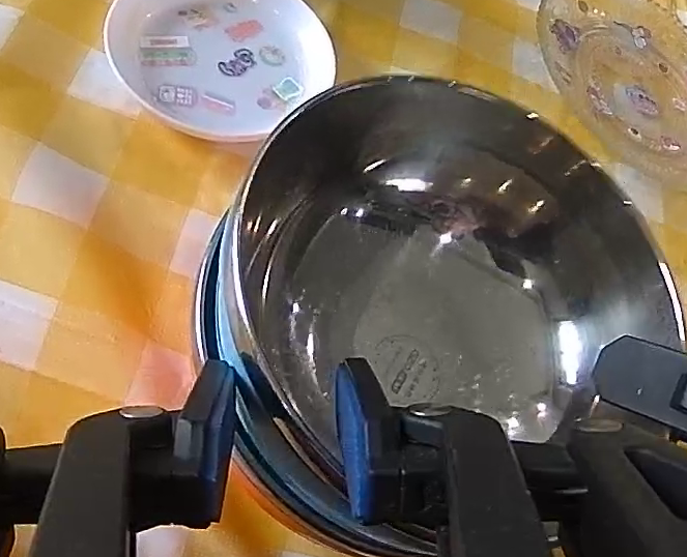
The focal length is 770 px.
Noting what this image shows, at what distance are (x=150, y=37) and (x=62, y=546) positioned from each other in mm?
273

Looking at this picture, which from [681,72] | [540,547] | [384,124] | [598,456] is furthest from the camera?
[681,72]

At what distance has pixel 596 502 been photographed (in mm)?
86

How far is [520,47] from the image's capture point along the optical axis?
1.275ft

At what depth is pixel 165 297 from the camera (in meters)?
0.26

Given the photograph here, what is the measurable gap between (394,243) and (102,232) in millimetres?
117

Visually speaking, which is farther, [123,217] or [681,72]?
[681,72]

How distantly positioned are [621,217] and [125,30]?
0.682ft

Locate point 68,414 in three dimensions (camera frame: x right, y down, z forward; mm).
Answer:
(-86, 45, 233)

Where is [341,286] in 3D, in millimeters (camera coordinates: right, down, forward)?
(0, 2, 190)

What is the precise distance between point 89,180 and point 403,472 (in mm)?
205

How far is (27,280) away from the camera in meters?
0.25

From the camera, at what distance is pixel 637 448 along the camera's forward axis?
96 millimetres

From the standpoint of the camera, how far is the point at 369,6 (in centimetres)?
36.1

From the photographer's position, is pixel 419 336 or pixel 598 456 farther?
pixel 419 336

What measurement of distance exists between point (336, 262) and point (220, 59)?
0.16 metres

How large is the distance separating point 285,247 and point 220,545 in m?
0.11

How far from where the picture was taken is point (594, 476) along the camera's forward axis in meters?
0.09

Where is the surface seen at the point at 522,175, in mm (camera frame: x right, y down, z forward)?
(50, -28, 209)

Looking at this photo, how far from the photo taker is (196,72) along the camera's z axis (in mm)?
305

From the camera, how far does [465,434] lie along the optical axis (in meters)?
0.10

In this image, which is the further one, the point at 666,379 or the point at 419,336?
the point at 419,336

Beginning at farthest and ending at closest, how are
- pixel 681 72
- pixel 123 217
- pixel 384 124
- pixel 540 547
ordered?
pixel 681 72 → pixel 123 217 → pixel 384 124 → pixel 540 547
